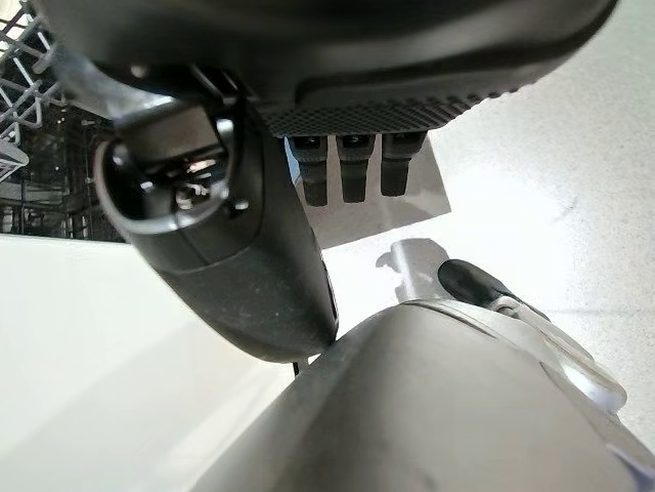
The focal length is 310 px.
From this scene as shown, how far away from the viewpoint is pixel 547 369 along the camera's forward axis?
0.260ft

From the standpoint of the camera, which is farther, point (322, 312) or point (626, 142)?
point (626, 142)

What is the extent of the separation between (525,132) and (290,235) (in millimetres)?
640

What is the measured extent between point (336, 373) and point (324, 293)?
0.023 metres

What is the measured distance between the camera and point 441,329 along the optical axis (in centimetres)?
9.9

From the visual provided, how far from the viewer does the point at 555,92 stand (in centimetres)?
53.9

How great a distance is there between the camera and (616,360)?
480 millimetres

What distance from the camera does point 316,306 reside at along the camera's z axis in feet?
0.288

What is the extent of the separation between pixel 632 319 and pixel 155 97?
2.183ft

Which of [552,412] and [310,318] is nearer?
[552,412]

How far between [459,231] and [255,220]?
1.925 feet

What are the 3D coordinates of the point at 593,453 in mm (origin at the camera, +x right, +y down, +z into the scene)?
(62, 46, 71)

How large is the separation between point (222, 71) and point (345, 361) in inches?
2.97

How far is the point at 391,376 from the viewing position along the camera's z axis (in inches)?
3.08

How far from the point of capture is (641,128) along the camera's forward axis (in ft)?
1.599

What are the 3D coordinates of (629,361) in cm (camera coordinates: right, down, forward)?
(46.4, 16.1, 47.3)

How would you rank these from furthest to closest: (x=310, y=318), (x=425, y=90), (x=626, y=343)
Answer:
(x=626, y=343) → (x=310, y=318) → (x=425, y=90)

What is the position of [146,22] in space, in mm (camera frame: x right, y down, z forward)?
(-23, -30, 40)

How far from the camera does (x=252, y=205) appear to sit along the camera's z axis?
0.056 metres

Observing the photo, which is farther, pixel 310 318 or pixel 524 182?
pixel 524 182

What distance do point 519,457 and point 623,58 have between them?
731 mm

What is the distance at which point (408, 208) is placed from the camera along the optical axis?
0.632 m

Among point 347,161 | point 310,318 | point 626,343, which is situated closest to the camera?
point 310,318
